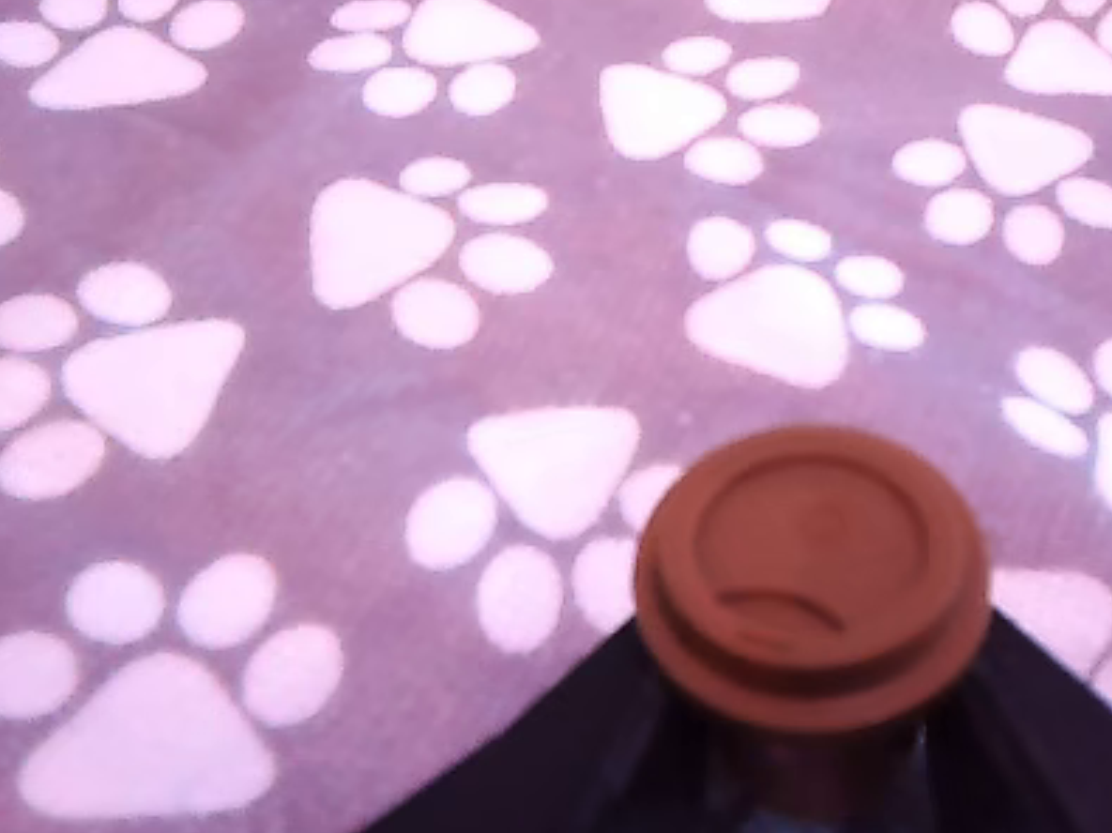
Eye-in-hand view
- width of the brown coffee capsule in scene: 2.7 cm
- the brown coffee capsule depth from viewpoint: 10.6 cm
